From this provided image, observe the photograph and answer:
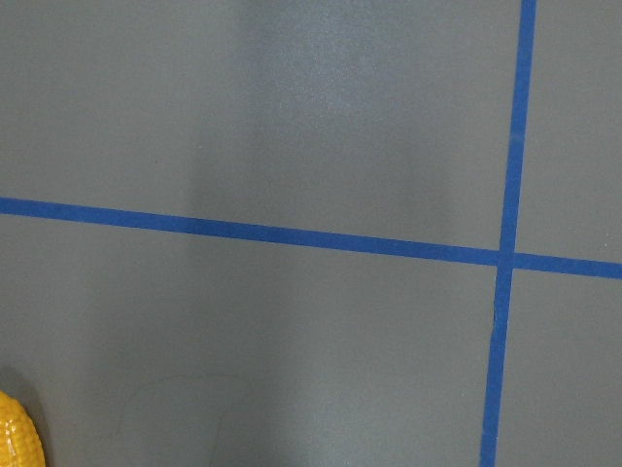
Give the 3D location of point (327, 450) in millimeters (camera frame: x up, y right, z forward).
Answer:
(-136, 10, 278)

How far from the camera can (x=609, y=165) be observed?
288mm

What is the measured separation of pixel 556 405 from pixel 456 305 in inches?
3.51

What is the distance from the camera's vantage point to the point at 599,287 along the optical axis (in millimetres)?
285

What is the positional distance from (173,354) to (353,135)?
0.582 ft

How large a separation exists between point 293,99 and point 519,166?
0.151m

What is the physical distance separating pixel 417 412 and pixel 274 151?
0.187 meters

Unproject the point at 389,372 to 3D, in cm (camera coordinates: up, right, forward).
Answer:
(-8.8, 4.9, 28.1)

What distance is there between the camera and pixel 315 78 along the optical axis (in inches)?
11.26

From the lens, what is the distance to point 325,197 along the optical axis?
11.16 inches

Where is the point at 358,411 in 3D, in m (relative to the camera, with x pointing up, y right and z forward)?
(-0.112, 0.029, 0.279)

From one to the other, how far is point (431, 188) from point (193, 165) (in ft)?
0.494

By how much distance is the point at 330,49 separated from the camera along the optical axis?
28.7 cm

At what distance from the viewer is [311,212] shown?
283 mm

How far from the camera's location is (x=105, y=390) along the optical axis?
27.6 centimetres

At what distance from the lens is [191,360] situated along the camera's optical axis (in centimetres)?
27.8

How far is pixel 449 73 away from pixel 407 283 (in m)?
0.137

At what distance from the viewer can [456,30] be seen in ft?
0.948
